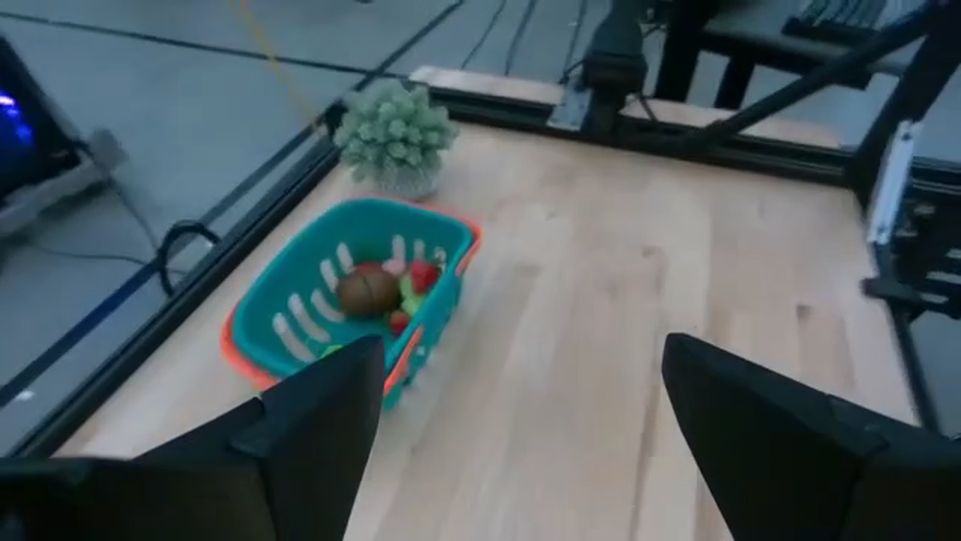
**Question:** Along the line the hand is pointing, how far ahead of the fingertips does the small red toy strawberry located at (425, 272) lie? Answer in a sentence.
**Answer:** Counting only the direction the gripper points, the small red toy strawberry located at (425, 272) is ahead of the jaw tips by 357 millimetres.

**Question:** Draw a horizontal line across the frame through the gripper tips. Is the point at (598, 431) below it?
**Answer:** Yes.

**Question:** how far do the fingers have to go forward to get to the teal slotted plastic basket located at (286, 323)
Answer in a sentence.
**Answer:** The forward offset of the teal slotted plastic basket from the gripper's fingertips along the tool axis is 330 millimetres.

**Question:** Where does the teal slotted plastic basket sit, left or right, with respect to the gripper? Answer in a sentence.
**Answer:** The lateral correction needed for the teal slotted plastic basket is to the left.

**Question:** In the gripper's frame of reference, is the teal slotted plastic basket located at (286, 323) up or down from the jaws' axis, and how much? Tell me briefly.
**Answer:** Move the gripper 150 millimetres down.

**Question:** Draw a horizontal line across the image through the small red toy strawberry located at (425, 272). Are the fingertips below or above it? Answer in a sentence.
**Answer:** The fingertips appear below the small red toy strawberry located at (425, 272) in the image.

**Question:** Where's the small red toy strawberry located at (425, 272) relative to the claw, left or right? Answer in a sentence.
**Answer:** To reach the small red toy strawberry located at (425, 272), the hand has to go left.

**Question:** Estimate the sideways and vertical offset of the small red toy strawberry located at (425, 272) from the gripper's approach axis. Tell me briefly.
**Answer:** Shift 69 millimetres left and 107 millimetres down.

